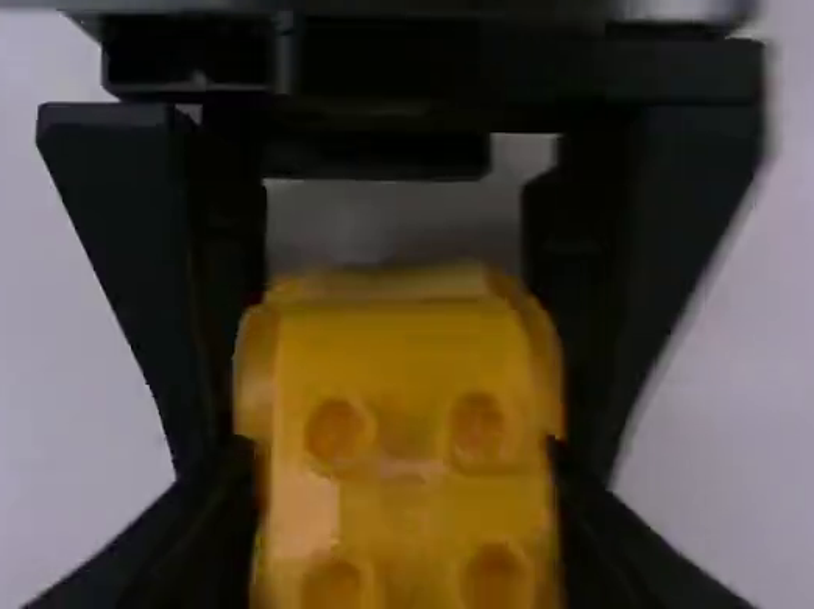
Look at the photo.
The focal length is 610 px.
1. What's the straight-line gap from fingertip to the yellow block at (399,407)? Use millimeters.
21 mm
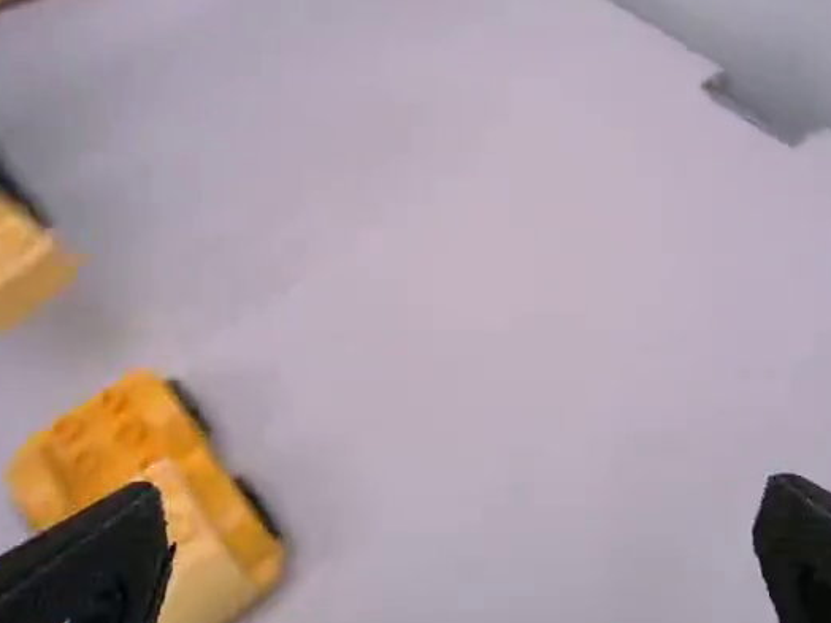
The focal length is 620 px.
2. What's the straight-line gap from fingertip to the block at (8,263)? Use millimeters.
176 mm
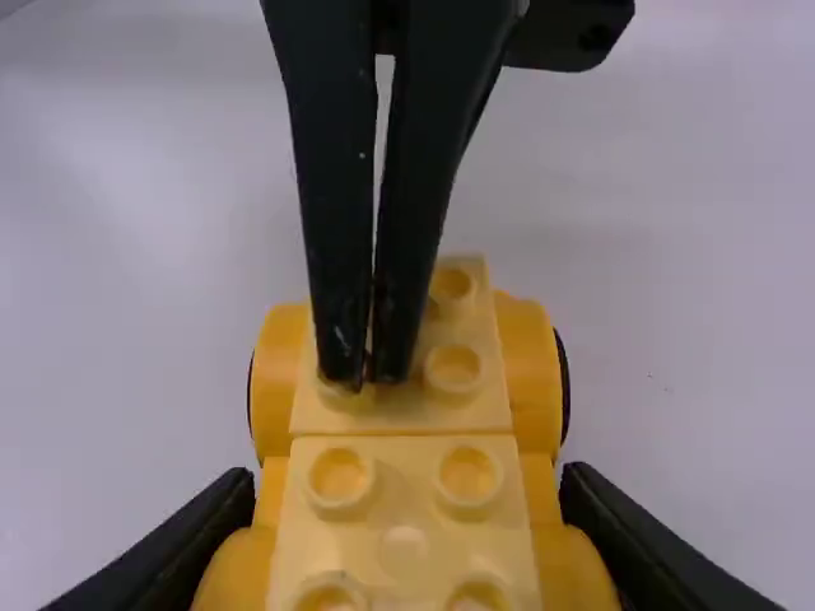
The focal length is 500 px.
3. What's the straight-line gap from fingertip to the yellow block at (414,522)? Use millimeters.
34 mm
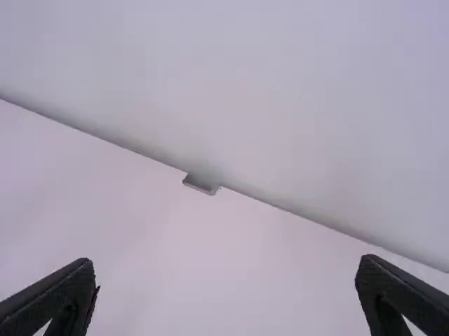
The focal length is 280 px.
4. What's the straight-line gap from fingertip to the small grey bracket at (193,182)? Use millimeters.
422 mm
